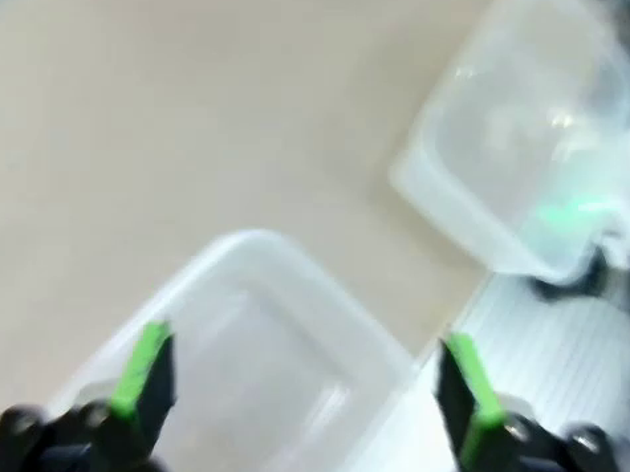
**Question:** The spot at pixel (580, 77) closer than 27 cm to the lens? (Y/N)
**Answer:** N

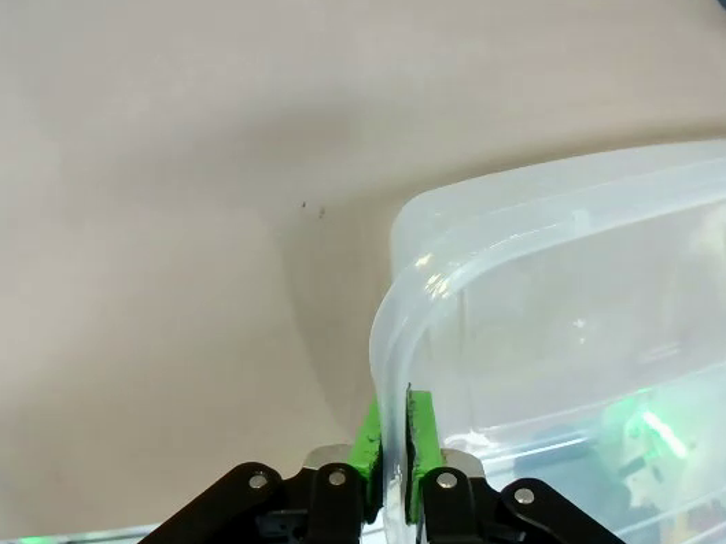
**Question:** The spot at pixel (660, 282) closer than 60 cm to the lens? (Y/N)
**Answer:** Y

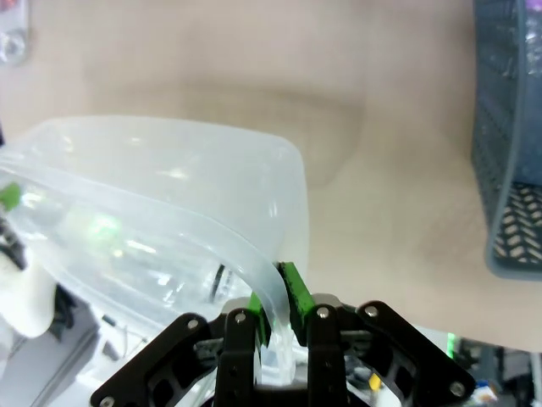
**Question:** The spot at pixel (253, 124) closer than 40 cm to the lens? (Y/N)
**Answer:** Y

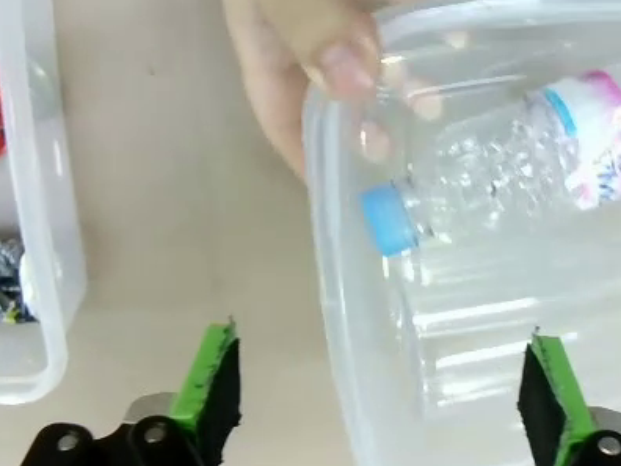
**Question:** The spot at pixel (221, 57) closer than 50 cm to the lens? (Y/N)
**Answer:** Y

